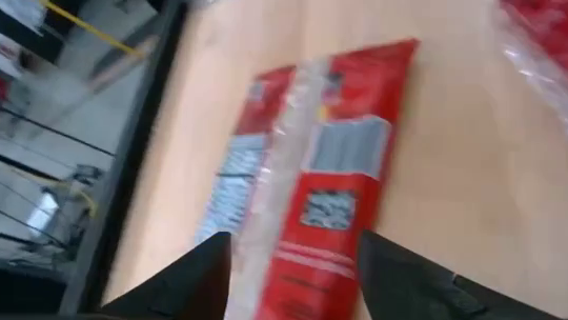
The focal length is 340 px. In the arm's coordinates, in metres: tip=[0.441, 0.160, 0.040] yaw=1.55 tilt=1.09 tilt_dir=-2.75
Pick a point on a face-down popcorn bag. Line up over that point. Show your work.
Face-down popcorn bag: at (320, 190)
Where the gripper would land: (347, 283)
Offset right in the picture ≈ -0.004 m
Offset up in the picture ≈ 0.044 m
Picture right, in the arm's axes = (cos(yaw), sin(yaw)) = (cos(1.55), sin(1.55)) = (0.021, 1.000)
Picture up, in the arm's axes = (-sin(yaw), cos(yaw)) = (-1.000, 0.021)
Move = offset right × picture right + offset up × picture up = -0.004 × (0.021, 1.000) + 0.044 × (-1.000, 0.021) = (-0.044, -0.003) m
Target = tip + move = (0.441, 0.160) + (-0.044, -0.003) = (0.397, 0.157) m
Length of the move = √((-0.044)² + (-0.003)²) = 0.044 m
Lined up before moving (within 0.02 m)? 0.044 ≥ 0.02, so no
